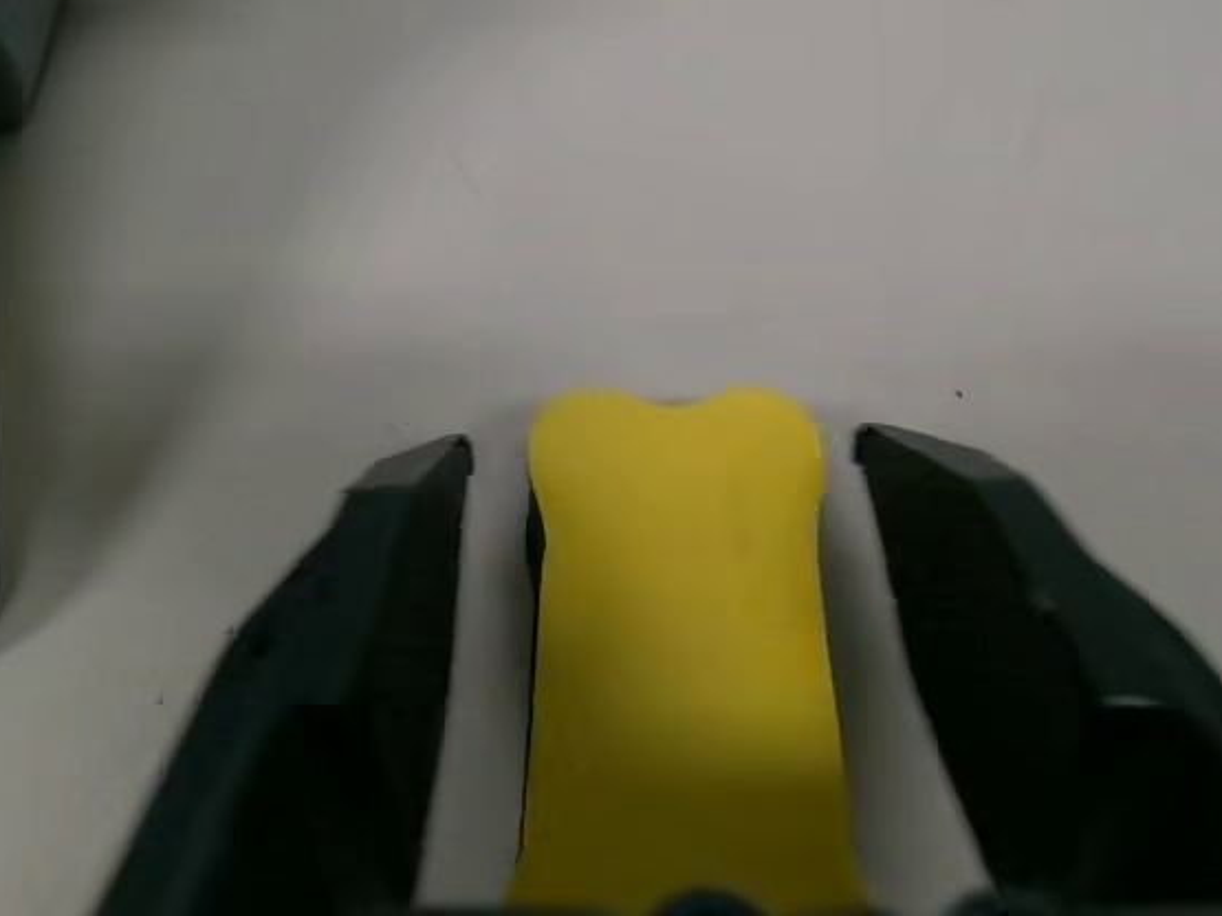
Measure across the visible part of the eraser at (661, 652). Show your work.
Actual span ≈ 3.0 cm
Edges: (536, 652), (828, 652)
Apparent span = 828 − 536 = 292 px
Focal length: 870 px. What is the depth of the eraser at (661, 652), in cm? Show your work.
Depth = focal length × actual span / apparent span = 870 × 3.0 / 292 = 8.9 cm
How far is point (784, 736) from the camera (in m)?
0.083
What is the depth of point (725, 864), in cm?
7.7
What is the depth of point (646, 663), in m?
0.086
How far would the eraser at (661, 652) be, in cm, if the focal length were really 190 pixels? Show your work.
Depth = focal length × actual span / apparent span = 190 × 3.0 / 292 = 2.0 cm
